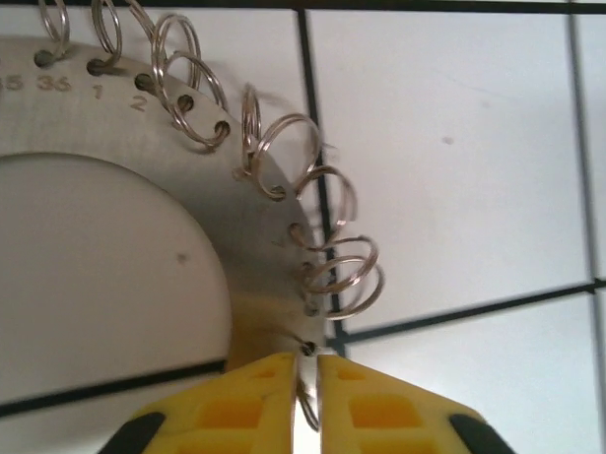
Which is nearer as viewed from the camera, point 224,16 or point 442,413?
point 442,413

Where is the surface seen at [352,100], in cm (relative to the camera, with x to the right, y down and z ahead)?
(1.5, -3.8, 11.7)

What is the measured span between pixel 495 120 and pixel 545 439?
0.113 meters

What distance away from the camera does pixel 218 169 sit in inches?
4.18

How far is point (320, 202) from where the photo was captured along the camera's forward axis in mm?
114

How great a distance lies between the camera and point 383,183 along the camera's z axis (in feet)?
0.392

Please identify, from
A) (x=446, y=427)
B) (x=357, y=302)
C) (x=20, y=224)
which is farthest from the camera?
(x=357, y=302)

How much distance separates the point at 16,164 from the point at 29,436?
6.8 cm

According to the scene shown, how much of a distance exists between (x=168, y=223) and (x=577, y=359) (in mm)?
148

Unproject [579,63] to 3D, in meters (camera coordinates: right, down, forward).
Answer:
(0.099, -0.058, 0.139)

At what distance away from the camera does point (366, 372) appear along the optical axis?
3.12 inches

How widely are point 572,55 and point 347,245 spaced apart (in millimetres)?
108

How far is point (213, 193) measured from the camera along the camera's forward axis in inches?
4.15

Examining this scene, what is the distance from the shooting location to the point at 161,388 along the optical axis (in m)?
0.103

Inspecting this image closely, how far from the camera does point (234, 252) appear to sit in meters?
0.107

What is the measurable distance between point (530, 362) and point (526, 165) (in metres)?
0.068

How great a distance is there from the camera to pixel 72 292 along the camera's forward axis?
0.320 ft

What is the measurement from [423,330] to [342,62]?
8.6cm

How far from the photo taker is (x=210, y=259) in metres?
0.106

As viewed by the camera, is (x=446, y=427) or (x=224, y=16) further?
(x=224, y=16)

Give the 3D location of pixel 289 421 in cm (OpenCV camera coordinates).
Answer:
(-0.2, 3.2, 6.3)

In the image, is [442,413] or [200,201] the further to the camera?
[200,201]

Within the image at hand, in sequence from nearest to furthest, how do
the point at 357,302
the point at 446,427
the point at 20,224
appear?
the point at 446,427 < the point at 20,224 < the point at 357,302
